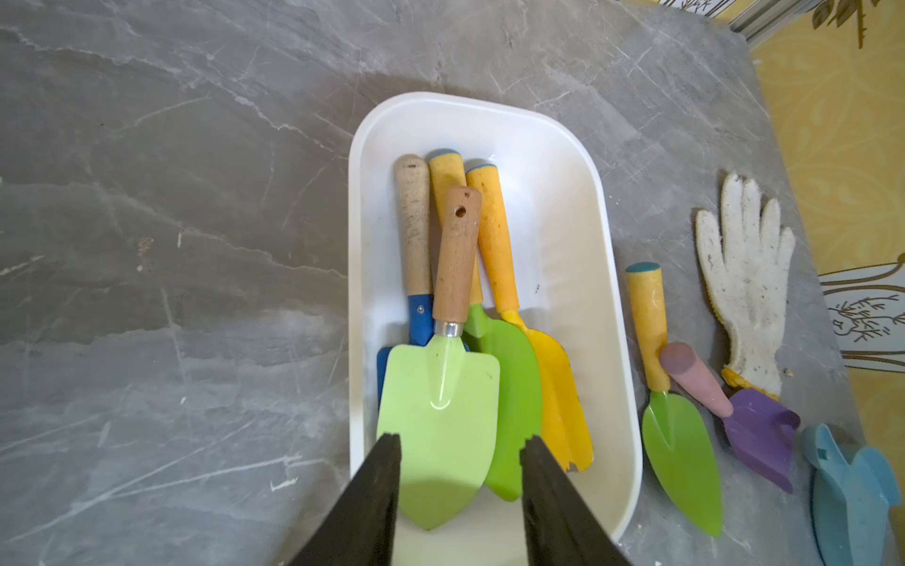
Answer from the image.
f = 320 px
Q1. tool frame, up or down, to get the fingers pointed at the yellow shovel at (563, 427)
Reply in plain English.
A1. To aim directly at the yellow shovel at (563, 427), the end effector must shift, in its own frame, down.

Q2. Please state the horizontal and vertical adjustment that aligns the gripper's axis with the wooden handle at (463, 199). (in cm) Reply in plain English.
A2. Aligning the claw with the wooden handle at (463, 199) in the gripper's own frame takes 0.6 centimetres to the right and 3.9 centimetres up.

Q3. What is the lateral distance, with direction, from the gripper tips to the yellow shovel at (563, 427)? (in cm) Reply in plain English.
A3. Measured left/right from the fingertips, the yellow shovel at (563, 427) sits 7.1 centimetres to the right.

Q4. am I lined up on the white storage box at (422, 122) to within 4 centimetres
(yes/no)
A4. no

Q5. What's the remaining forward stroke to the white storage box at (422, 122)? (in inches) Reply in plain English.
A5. The along-axis distance from the fingertips to the white storage box at (422, 122) works out to 6.0 inches.

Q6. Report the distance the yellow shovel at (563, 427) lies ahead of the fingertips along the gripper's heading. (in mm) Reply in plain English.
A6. The fingertips would draw even with the yellow shovel at (563, 427) after a forward move of 78 millimetres.

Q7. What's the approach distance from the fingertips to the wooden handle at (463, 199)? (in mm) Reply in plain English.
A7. The fingertips would draw even with the wooden handle at (463, 199) after a forward move of 130 millimetres.

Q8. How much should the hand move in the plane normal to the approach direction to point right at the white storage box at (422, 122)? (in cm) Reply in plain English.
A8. The alignment correction needed for the white storage box at (422, 122) in the tool frame is 1.9 centimetres to the left and 7.8 centimetres up.

